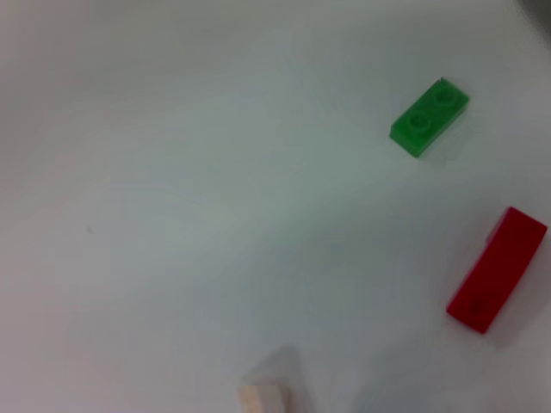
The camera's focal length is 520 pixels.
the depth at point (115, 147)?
236mm, roughly.
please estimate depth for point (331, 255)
Somewhere near 214mm.
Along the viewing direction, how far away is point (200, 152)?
Point (200, 152) sits about 232mm away.
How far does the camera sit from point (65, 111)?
244mm or so.
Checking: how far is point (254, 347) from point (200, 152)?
88mm
